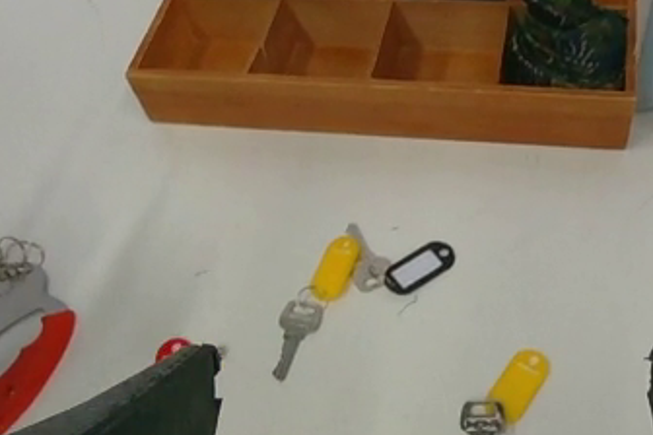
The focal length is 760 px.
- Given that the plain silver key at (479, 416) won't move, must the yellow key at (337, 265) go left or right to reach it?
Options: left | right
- right
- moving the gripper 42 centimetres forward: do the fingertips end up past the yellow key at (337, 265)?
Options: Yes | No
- Yes
